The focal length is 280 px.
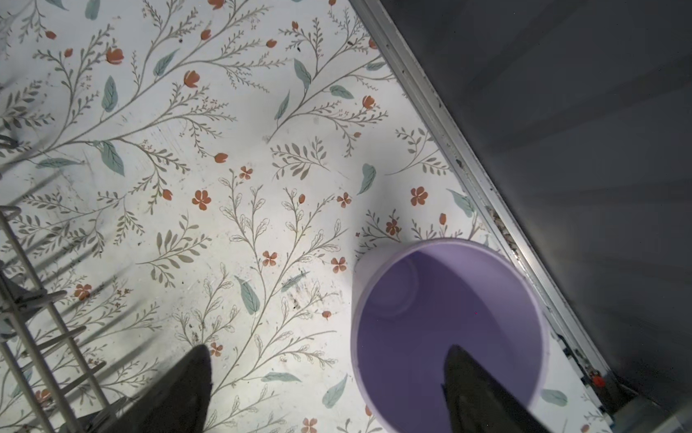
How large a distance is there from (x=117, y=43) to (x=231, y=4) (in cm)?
11.1

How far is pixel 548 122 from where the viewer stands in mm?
206

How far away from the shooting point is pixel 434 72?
0.935ft

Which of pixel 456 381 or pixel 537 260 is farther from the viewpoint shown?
pixel 537 260

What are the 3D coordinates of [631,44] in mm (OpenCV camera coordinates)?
(139, -79, 141)

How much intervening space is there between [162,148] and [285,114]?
0.115 m

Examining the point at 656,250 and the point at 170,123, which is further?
the point at 170,123

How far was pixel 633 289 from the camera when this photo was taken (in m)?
0.227

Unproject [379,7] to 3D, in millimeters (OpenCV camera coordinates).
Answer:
(36, -214, 294)

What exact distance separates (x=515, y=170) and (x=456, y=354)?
0.223 metres

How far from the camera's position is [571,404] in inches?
10.39

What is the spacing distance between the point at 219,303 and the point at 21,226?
0.618ft

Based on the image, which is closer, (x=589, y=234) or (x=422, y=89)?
(x=589, y=234)

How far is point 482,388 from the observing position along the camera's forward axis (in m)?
0.080

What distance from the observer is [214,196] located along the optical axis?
0.795 feet

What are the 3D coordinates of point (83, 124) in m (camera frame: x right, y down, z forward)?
(-0.240, -0.079, 0.233)

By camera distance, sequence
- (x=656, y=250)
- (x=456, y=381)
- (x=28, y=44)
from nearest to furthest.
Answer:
1. (x=456, y=381)
2. (x=656, y=250)
3. (x=28, y=44)

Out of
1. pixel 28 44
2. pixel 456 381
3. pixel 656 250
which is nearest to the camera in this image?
pixel 456 381

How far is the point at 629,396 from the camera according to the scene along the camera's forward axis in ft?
1.002

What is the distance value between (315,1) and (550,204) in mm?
273

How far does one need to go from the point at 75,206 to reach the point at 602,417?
49.8 cm

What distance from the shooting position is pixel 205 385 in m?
0.081

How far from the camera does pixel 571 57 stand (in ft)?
0.549
